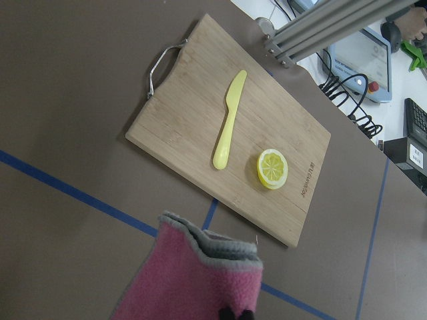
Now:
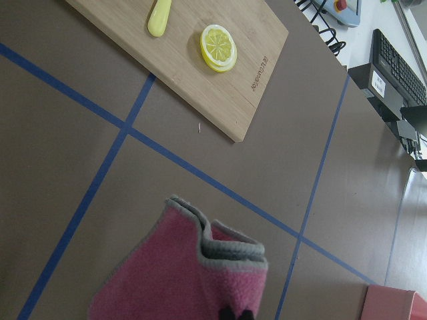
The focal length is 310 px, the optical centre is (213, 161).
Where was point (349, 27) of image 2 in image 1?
[381, 103]
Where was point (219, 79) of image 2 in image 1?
[273, 193]
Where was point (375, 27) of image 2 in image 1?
[406, 96]
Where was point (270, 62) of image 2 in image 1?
[316, 166]
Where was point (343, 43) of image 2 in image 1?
[380, 127]
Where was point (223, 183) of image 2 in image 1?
[280, 289]
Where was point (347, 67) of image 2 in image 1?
[382, 141]
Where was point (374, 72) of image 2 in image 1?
[411, 145]
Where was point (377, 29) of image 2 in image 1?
[409, 98]
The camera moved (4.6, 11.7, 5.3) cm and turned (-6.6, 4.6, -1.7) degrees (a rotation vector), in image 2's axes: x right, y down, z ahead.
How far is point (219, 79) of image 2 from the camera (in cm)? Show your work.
In image 1: (273, 193)
Lens distortion: small
Corrected for the turn = (273, 193) rotated by (6.6, -4.6, 1.7) degrees = (247, 158)
Disparity in y = 158 - 79 = 79 px
Pixels from centre = 158 - 161 = -3 px
Depth = (focal length * move down - pixels from centre * move ahead) / disparity = (310 * 11.7 - (-3) * 5.3) / 79 = (3627 - (-15.9)) / 79 = 3642.9 / 79 = 46.1 cm
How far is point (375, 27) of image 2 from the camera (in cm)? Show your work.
In image 1: (406, 96)
Lens distortion: small
Corrected for the turn = (406, 96) rotated by (6.6, -4.6, 1.7) degrees = (380, 67)
Disparity in y = 67 - 27 = 40 px
Pixels from centre = 67 - 161 = -94 px
Depth = (focal length * move down - pixels from centre * move ahead) / disparity = (310 * 11.7 - (-94) * 5.3) / 40 = (3627 - (-498.2)) / 40 = 4125.2 / 40 = 103.1 cm
